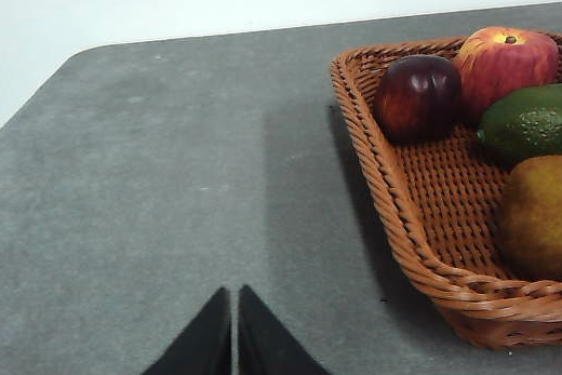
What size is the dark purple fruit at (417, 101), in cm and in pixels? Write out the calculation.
Physical span ~ 6.2 cm
Opposite edges: (417, 55), (417, 142)
Apparent span = 142 - 55 = 87 px
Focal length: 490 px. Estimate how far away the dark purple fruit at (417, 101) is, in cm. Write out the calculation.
Depth = focal length * physical span / apparent span = 490 * 6.2 / 87 = 34.9 cm
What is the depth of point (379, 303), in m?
0.262
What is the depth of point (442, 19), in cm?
66.5
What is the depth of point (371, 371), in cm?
23.0
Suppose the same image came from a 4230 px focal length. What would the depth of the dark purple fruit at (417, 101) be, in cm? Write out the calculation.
Depth = focal length * physical span / apparent span = 4230 * 6.2 / 87 = 301.4 cm
